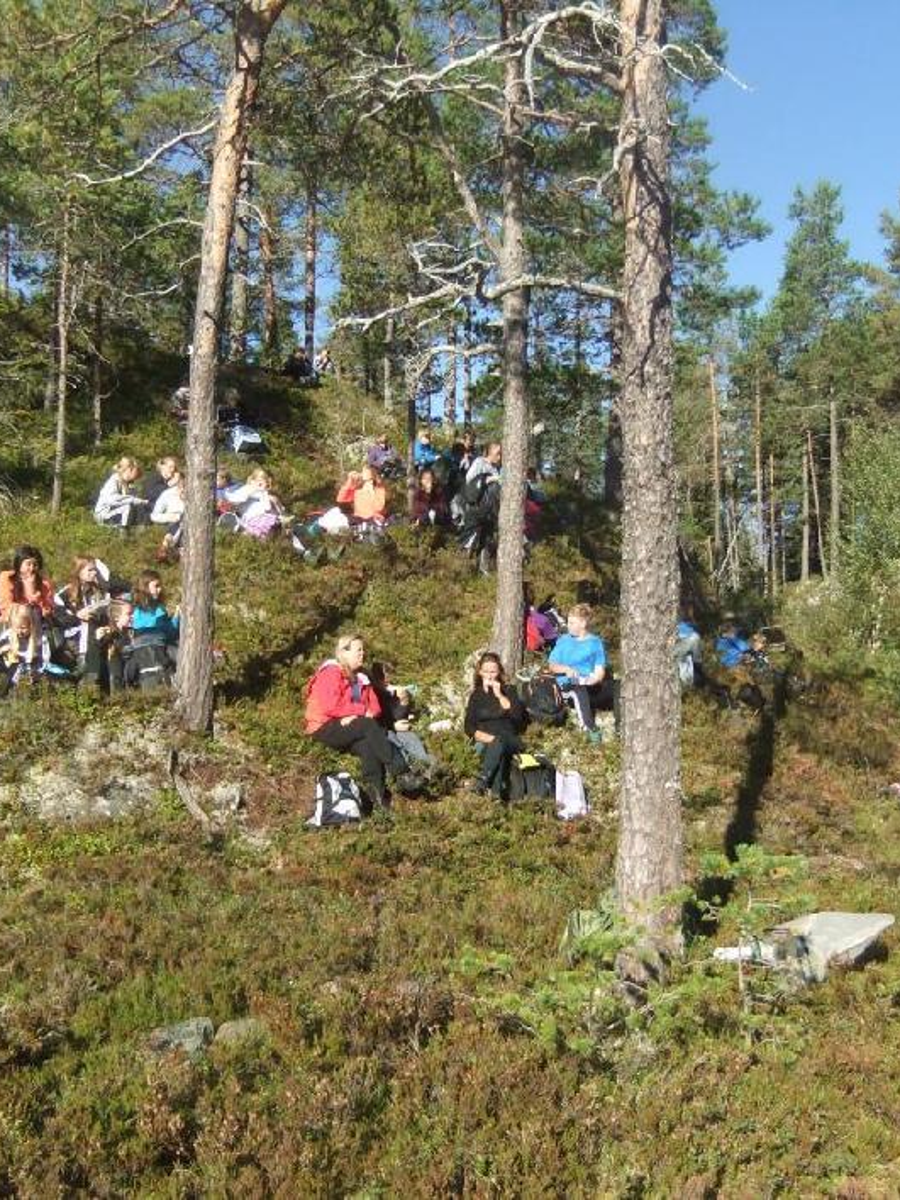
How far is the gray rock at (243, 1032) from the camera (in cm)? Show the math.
Endpoints: (213, 1037), (267, 1028)
Physical size ≈ 33.9 cm
Size in the image = sqrt((267 - 213)^2 + (1037 - 1028)^2) = 55 px
Focal length ≈ 900 px
Depth = focal length * physical size / size in the image = 900 * 33.9 / 55 = 554.7 cm
